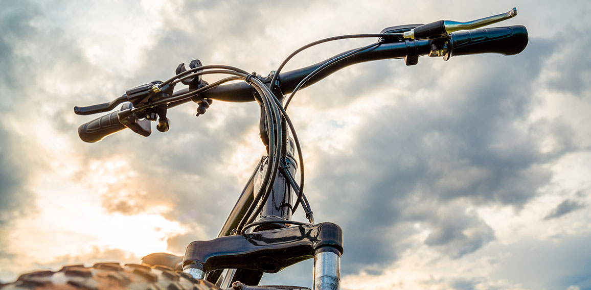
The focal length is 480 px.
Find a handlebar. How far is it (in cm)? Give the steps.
Pixel: (383, 50)
Edge pixels: (82, 128), (525, 29)
Apparent size = sqrt((525 - 82)^2 + (128 - 29)^2) = 454 px
Physical size: about 63.6 cm
Distance = focal length * physical size / apparent size = 480 * 63.6 / 454 = 67.2 cm
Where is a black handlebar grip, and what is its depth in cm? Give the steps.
Pixel: (488, 41)
Edge pixels: (449, 45), (527, 37)
Apparent size = sqrt((527 - 449)^2 + (45 - 37)^2) = 78 px
Physical size: about 10.8 cm
Distance = focal length * physical size / apparent size = 480 * 10.8 / 78 = 66.5 cm
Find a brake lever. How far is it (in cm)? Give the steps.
Pixel: (454, 26)
Edge pixels: (403, 36), (516, 14)
Apparent size = sqrt((516 - 403)^2 + (36 - 14)^2) = 115 px
Physical size: about 15.1 cm
Distance = focal length * physical size / apparent size = 480 * 15.1 / 115 = 63.0 cm
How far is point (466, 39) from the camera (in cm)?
65.9
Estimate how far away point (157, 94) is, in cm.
77.3
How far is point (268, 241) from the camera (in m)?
0.489
